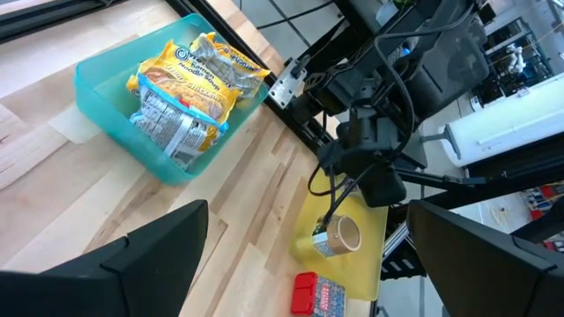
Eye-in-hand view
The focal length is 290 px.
Prompt: Between the surface at [285, 299] and the surface at [376, 167], what's the distance (inches)?
Response: About 10.2 inches.

Prompt: How big is the depth gap between the surface at [376, 167] and the surface at [551, 263] (inches)?
Response: About 12.6 inches.

Prompt: Can you tell how far the surface at [66, 79] is from the camera (inches)?
Response: About 14.4 inches.

Prompt: Now find how far the surface at [551, 263] is from the surface at [412, 112]. Use inches.
Response: About 13.4 inches.

Prompt: Order the surface at [533, 41] and the surface at [285, 299] by distance to the camera: which is closest?
Response: The surface at [285, 299].

Prompt: Estimate the camera's range to the surface at [476, 172]. Use inches.
Response: About 169.4 inches.

Prompt: Could you check if the surface at [412, 112] is closer to the camera than 30 inches?
Response: Yes.

Prompt: Estimate, in the real 3D scene, the distance from the surface at [476, 172] to the surface at [533, 41]. Use inches.
Response: About 79.8 inches.

